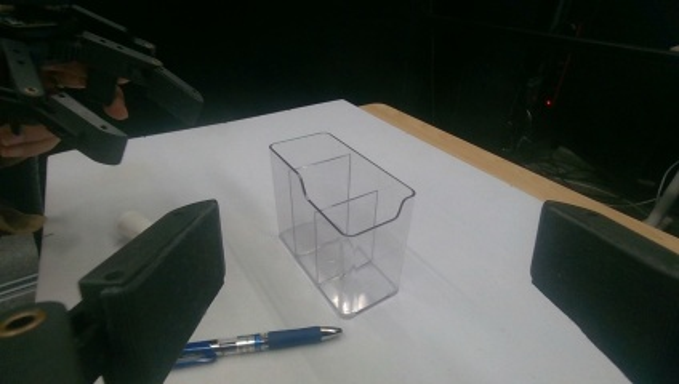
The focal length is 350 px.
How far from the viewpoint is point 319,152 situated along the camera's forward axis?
13.09 inches

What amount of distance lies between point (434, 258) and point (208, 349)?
212 millimetres

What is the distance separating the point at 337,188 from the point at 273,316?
12.1 cm

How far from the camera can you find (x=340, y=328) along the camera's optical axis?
0.856 feet

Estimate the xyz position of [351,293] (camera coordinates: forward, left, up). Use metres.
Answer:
(0.263, -0.009, -0.077)

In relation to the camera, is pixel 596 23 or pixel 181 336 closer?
pixel 181 336

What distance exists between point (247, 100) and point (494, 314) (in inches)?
36.37

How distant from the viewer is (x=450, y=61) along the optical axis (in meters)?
1.553

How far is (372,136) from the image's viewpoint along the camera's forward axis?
1.910ft

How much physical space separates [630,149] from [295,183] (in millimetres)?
2036

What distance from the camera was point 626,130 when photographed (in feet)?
5.535

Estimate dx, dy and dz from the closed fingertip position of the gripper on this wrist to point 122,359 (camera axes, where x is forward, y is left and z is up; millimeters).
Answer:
(-56, 44, -21)

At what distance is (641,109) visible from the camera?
63.63 inches

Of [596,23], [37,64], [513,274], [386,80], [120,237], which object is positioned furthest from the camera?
[596,23]

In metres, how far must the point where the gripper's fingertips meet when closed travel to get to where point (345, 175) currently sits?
0.202

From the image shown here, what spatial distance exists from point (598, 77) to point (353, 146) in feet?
6.120

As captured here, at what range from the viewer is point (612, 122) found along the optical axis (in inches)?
68.66

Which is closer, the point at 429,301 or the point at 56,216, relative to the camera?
the point at 429,301

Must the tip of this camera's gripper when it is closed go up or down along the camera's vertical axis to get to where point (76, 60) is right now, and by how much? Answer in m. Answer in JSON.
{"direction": "up", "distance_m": 0.096}

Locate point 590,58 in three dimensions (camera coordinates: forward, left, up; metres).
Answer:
(1.793, -1.300, 0.694)

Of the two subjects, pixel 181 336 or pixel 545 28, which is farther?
pixel 545 28

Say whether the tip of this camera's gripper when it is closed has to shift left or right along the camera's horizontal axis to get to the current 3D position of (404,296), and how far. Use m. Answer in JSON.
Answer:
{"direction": "right", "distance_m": 0.046}

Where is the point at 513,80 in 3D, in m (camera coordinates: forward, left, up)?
(1.508, -0.756, 0.484)

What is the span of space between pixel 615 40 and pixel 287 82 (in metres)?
1.690

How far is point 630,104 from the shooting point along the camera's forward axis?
165.5cm

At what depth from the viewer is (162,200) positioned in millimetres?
409

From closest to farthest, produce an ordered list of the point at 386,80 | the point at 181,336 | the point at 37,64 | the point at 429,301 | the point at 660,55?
the point at 181,336, the point at 37,64, the point at 429,301, the point at 660,55, the point at 386,80
